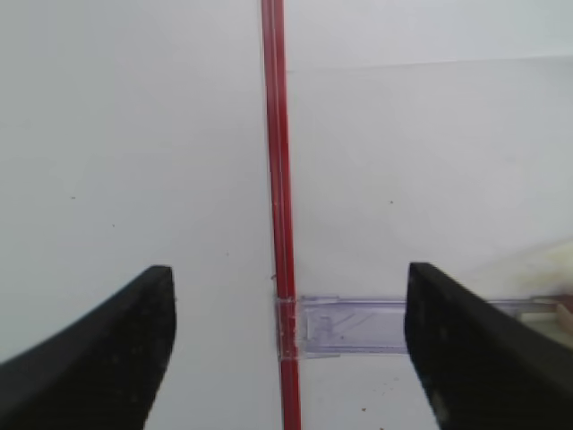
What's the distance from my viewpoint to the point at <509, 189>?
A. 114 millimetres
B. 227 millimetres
B
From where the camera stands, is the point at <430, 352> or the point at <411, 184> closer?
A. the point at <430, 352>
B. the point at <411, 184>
A
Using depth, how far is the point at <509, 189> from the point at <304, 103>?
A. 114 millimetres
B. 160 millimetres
A
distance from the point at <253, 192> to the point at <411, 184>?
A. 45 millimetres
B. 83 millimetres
B
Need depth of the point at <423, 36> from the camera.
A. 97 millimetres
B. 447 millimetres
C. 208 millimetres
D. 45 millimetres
C
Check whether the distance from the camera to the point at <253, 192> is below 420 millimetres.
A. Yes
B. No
A
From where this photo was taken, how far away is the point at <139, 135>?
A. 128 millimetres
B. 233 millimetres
B
